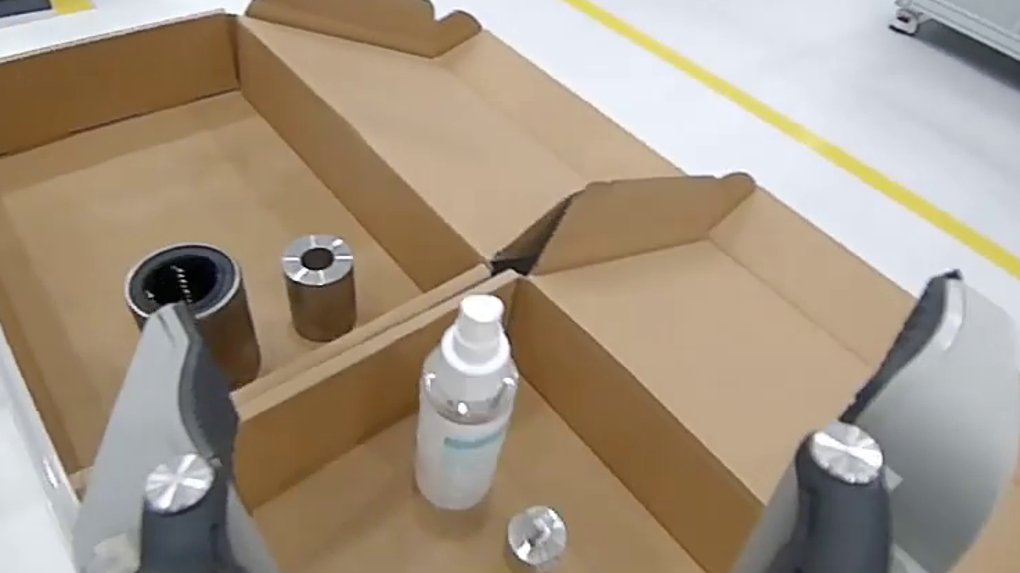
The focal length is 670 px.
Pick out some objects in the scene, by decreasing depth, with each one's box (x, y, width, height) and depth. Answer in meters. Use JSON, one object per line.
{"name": "small metal cylinder", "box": [282, 234, 75, 108], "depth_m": 0.380}
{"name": "small metal cylinder", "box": [126, 244, 136, 145], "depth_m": 0.332}
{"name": "clear spray bottle", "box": [415, 295, 104, 216], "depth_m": 0.260}

